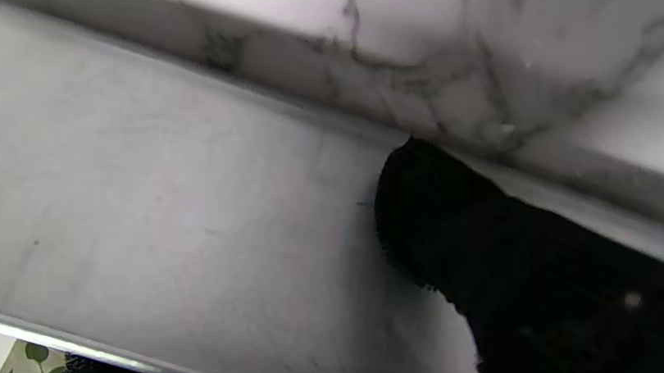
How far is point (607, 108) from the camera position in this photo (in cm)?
9.1

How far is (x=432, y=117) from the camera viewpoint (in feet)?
0.346

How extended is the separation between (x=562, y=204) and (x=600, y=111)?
29mm

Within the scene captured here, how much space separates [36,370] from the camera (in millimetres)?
580

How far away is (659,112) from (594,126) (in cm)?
1.1

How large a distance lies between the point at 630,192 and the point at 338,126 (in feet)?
0.246

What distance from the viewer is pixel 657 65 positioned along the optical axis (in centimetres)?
7.9

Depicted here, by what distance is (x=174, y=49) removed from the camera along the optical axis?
0.108 metres

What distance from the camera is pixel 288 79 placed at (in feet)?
0.345

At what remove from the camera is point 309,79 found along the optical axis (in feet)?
0.336

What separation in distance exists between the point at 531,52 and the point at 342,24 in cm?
3.5

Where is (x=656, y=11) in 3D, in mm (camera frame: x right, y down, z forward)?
(50, -27, 71)

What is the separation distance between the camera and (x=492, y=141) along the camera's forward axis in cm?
10.8

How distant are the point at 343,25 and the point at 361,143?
2.5 centimetres

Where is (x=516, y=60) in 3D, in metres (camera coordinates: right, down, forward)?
(0.035, -0.024, 0.086)

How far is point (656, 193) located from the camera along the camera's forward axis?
0.361ft

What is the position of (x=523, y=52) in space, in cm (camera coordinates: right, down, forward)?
(3.5, -2.4, 8.4)
